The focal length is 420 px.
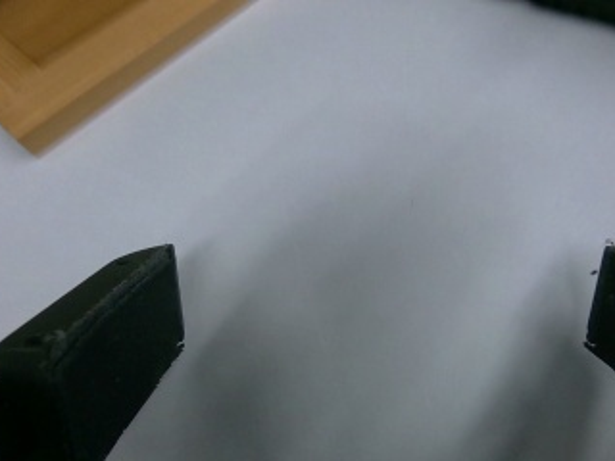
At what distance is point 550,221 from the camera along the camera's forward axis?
0.115 m

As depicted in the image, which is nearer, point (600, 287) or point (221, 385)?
point (600, 287)

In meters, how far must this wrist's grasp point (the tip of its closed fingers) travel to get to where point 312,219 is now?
0.026

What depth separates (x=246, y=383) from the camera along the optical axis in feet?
0.359

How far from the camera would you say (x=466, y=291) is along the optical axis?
111mm

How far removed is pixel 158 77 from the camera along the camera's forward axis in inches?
6.09

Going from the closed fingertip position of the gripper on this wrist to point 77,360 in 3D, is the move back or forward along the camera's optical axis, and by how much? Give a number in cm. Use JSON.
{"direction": "back", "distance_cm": 5.0}

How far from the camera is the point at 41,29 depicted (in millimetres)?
165

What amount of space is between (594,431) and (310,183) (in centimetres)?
10.0

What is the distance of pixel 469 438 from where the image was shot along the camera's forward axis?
0.097 meters

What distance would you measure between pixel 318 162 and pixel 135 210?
58 millimetres

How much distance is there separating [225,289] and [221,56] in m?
0.088

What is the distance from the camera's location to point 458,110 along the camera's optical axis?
13.4cm

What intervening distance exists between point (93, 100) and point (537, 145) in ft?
0.478

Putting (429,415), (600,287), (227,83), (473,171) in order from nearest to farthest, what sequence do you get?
(600,287) → (429,415) → (473,171) → (227,83)

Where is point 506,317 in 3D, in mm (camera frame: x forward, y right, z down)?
(107, 53, 23)

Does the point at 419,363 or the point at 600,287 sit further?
the point at 419,363

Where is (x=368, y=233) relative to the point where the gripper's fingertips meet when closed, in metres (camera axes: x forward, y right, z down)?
(0.009, -0.003, -0.007)

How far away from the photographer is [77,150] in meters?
0.146

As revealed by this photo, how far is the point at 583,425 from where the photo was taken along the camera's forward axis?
3.71 inches

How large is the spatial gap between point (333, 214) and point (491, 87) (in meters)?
0.071

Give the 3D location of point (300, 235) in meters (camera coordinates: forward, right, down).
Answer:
(0.124, -0.002, 0.001)

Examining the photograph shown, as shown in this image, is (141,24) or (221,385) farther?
(141,24)

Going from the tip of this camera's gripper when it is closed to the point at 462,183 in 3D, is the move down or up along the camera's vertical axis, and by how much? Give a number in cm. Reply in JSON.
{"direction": "up", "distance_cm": 2.2}

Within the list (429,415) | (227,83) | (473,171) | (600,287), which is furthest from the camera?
(227,83)

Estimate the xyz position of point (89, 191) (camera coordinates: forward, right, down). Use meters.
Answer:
(0.139, -0.069, -0.013)

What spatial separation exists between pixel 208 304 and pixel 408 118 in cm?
8.5
